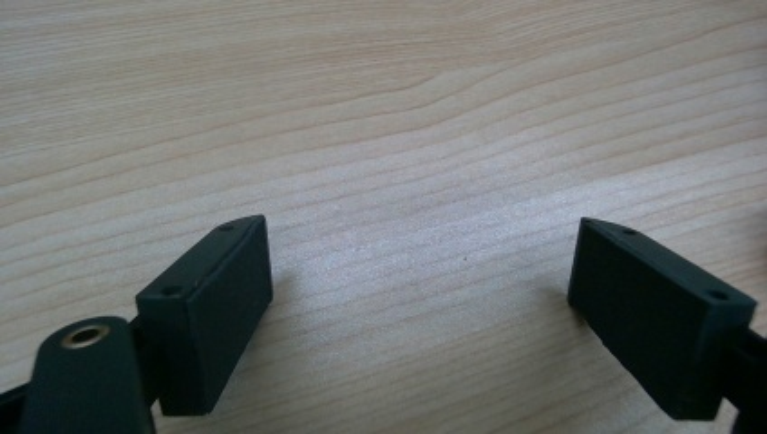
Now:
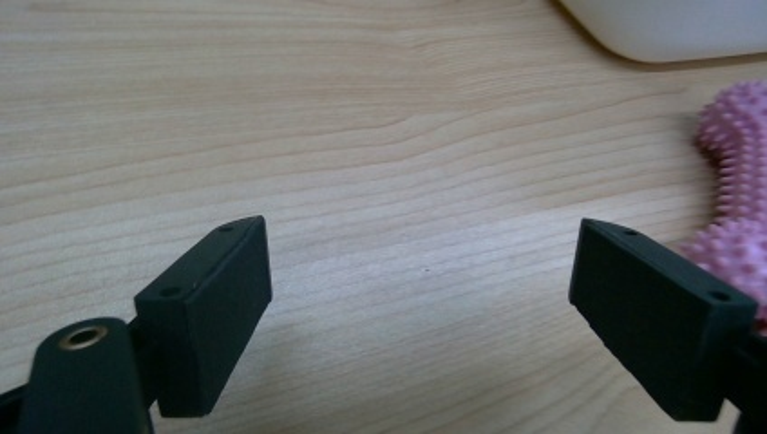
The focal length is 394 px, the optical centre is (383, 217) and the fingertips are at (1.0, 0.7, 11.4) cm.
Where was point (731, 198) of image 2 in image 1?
out of view
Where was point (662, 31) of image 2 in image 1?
out of view
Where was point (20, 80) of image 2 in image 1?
[13, 70]
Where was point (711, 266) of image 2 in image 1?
out of view
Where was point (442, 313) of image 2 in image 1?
[481, 308]
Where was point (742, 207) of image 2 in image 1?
out of view
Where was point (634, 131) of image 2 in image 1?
[724, 68]
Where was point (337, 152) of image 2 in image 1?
[353, 123]
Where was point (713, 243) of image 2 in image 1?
out of view
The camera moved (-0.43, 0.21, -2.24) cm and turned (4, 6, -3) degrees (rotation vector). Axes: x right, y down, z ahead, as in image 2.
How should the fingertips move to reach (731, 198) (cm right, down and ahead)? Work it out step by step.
Same point in image 1: out of view, so can't triangulate
Estimated depth ~ 14.8 cm
Right of the camera = (x - centre x) * depth / focal length = (731 - 383) * 14.8 / 394 = 13.1 cm
Down from the camera = (y - centre y) * depth / focal length = (198 - 217) * 14.8 / 394 = -0.7 cm
From the fingertips = (right, down, depth) - fingertips = (13.1, -0.7, 14.8) - (1.0, 0.7, 11.4) = (12.1, -1.4, 3.4) cm
Would the fingertips close on that exact spot? no
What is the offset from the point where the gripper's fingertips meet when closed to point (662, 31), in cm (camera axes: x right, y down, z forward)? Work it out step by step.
Same point in image 1: out of view, so can't triangulate
Estimated depth ~ 18.5 cm
Right of the camera ~ 13.3 cm
Down from the camera ~ -8.8 cm
From the fingertips = (right, down, depth) - fingertips = (13.3, -8.8, 18.5) - (1.0, 0.7, 11.4) = (12.3, -9.5, 7.1) cm
Would the fingertips close on that exact spot? no
